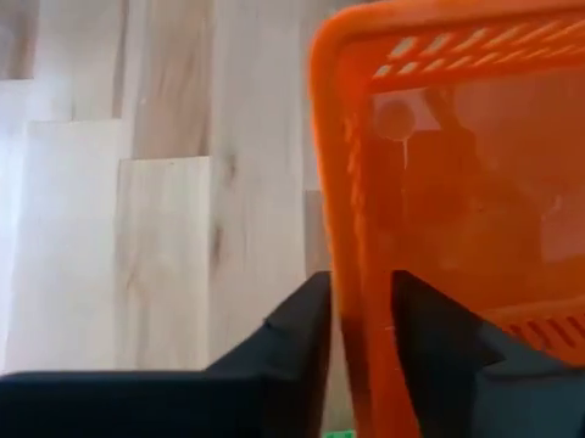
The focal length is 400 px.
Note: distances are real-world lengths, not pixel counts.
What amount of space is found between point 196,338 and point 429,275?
0.343 feet

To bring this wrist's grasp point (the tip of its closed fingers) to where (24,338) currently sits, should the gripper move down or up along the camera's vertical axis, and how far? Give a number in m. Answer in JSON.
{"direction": "down", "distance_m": 0.034}

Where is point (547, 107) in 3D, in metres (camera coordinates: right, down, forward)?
(0.096, -0.042, 0.139)

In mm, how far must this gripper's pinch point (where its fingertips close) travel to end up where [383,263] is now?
40

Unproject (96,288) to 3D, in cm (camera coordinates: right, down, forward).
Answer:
(-8.8, 3.2, 18.7)

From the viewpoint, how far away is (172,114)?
0.196 meters

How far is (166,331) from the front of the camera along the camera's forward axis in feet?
0.593

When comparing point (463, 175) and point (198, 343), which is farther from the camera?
point (198, 343)

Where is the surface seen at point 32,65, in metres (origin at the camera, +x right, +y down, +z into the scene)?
(-0.129, -0.077, 0.208)

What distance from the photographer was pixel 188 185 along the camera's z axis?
7.46 inches

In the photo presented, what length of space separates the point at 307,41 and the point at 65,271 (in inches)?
6.20

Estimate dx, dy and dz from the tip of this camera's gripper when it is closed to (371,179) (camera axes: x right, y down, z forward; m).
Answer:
(0.009, -0.035, 0.036)

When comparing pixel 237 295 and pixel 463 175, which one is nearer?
pixel 463 175

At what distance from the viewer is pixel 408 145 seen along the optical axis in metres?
0.143

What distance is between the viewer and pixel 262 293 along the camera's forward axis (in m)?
0.178

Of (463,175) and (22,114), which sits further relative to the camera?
(22,114)

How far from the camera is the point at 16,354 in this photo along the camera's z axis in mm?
187

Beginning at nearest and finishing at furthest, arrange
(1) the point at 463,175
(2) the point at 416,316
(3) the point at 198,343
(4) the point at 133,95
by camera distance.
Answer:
(2) the point at 416,316, (1) the point at 463,175, (3) the point at 198,343, (4) the point at 133,95

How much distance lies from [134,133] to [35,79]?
0.059 m

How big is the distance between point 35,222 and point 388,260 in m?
0.164

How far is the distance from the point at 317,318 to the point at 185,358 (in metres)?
0.123

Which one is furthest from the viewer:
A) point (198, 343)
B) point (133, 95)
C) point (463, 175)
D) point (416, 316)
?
point (133, 95)

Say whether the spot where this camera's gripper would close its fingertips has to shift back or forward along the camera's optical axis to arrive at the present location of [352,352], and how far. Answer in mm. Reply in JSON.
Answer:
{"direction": "back", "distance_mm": 24}

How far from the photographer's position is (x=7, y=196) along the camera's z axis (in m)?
0.199

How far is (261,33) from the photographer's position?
7.75 inches

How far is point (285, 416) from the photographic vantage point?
1.48 inches

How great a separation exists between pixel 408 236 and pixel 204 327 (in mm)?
99
